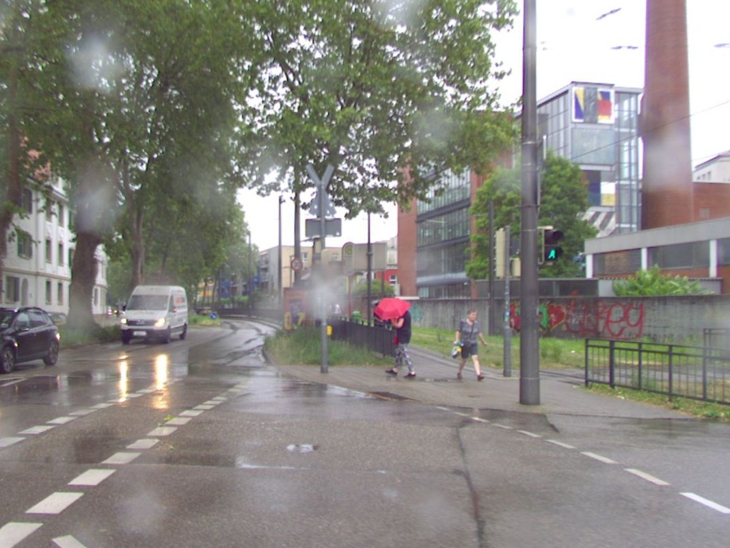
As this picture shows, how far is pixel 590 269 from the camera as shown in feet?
126

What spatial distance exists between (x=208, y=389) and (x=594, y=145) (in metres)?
46.8

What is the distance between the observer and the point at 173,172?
83.9 feet

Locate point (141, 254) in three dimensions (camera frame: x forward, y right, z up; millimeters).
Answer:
(36364, -12293, 1094)

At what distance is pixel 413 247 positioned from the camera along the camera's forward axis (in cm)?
7331

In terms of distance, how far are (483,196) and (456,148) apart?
33.1 m

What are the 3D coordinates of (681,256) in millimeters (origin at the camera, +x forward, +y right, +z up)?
(38112, 16305, 824)

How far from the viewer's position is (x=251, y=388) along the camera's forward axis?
43.7ft

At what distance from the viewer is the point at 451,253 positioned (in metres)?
64.5

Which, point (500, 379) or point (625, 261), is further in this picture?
point (625, 261)

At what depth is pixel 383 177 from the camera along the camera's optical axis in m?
18.0

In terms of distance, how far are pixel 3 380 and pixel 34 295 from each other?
34.2 metres

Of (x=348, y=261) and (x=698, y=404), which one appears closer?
(x=698, y=404)

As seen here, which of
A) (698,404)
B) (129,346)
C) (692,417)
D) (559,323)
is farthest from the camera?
(559,323)

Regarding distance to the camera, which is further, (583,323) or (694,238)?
(694,238)

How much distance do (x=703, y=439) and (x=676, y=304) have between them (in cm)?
1490

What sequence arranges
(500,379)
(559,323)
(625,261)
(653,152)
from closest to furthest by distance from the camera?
1. (500,379)
2. (559,323)
3. (625,261)
4. (653,152)

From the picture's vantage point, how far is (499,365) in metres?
19.3

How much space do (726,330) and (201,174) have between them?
62.2ft

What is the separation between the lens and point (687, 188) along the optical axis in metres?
56.2

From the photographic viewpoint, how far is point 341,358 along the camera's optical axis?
61.5 ft

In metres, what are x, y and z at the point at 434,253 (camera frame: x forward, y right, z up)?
(67.84, 6.51, 1.90)

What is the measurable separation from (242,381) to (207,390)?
205cm
